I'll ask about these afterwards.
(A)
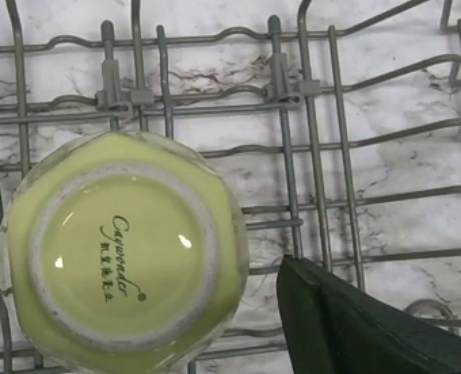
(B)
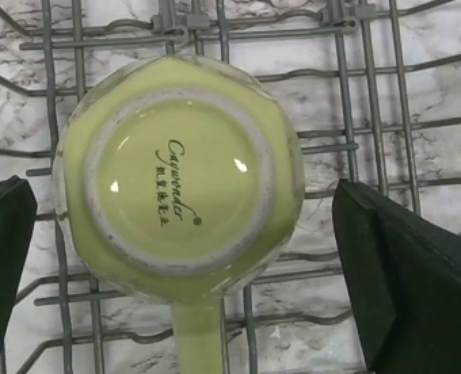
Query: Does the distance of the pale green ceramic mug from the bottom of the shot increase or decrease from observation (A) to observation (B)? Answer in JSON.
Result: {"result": "increase"}
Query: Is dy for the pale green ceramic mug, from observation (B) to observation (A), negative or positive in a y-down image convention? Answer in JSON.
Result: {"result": "positive"}
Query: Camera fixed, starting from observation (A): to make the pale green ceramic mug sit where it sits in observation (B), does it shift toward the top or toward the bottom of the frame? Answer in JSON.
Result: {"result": "toward the top"}
